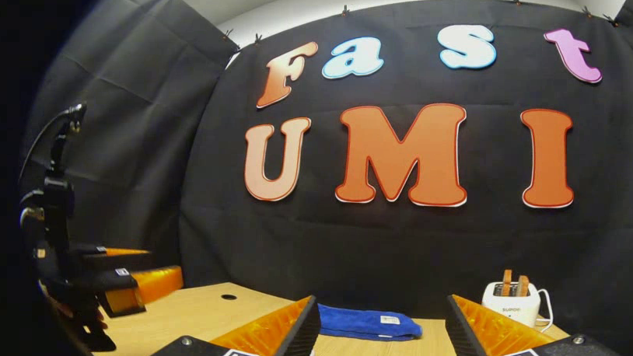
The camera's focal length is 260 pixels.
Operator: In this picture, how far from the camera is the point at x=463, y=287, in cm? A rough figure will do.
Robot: Maybe 45cm.
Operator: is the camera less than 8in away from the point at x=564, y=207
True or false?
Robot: False
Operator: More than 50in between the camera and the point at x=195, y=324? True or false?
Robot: False
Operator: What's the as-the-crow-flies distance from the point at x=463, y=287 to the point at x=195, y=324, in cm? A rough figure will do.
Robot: That's roughly 68cm.
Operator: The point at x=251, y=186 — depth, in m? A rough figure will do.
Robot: I'd say 0.84m.
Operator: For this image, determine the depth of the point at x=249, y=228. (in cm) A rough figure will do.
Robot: 82cm from the camera.
